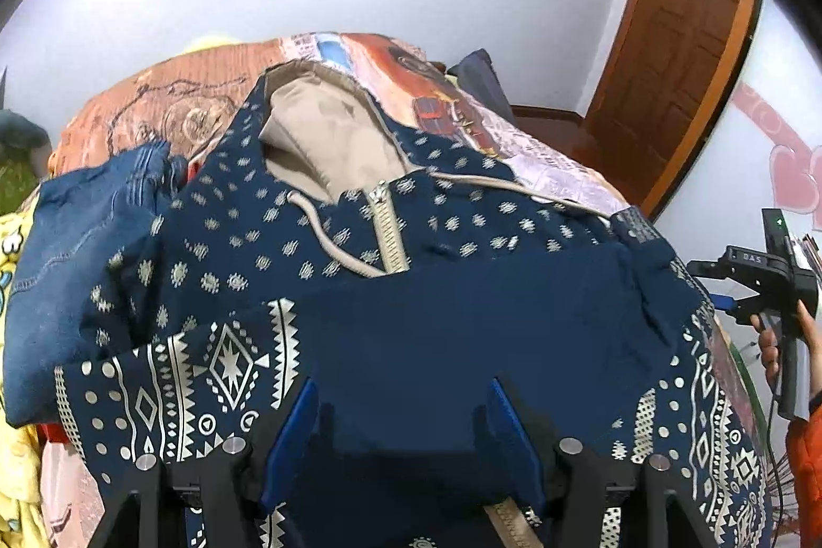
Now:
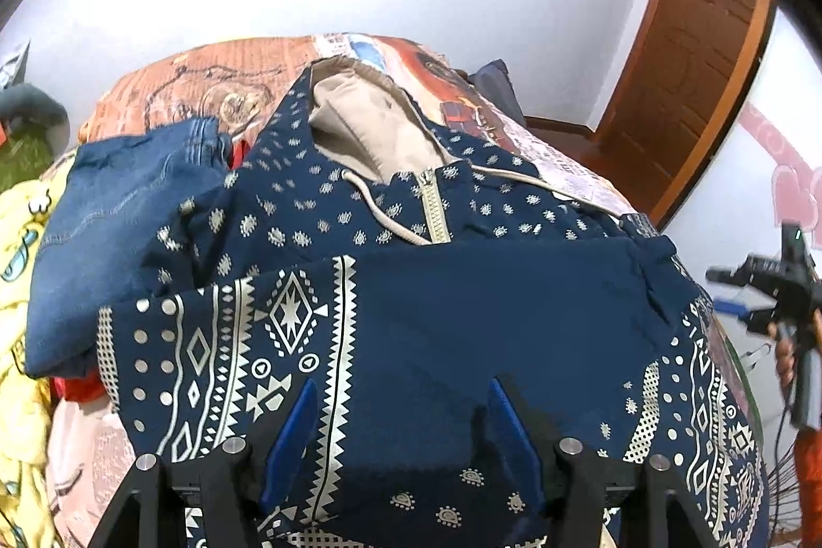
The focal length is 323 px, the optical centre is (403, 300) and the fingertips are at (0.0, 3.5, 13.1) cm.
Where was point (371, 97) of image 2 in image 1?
[320, 105]
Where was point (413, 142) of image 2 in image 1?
[370, 150]
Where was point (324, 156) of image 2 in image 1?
[272, 176]
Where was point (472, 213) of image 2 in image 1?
[432, 232]
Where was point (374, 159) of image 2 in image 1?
[322, 177]
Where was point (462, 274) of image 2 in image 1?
[415, 307]
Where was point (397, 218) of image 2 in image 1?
[345, 245]
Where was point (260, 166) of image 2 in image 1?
[195, 201]
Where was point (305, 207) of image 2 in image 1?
[244, 241]
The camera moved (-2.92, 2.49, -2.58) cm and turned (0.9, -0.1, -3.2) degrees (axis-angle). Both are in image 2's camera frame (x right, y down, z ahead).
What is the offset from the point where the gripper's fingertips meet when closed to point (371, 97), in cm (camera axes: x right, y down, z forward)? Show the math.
Same point in image 1: (320, 105)
Lens distortion: too large to triangulate
Depth ≈ 25.2 cm
Right of the camera ≈ -2.9 cm
Down from the camera ≈ -18.5 cm
From the fingertips = (right, down, depth) - fingertips = (-2.9, -18.5, 25.2) - (0.0, 3.5, 13.1) = (-2.9, -22.0, 12.1) cm
Between the fingers? no
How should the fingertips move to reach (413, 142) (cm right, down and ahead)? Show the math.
Same point in image 1: (370, 150)
Lens distortion: too large to triangulate
Depth ≈ 26.3 cm
Right of the camera ≈ 0.9 cm
Down from the camera ≈ -14.0 cm
From the fingertips = (right, down, depth) - fingertips = (0.9, -14.0, 26.3) - (0.0, 3.5, 13.1) = (0.9, -17.5, 13.2) cm
Between the fingers? no
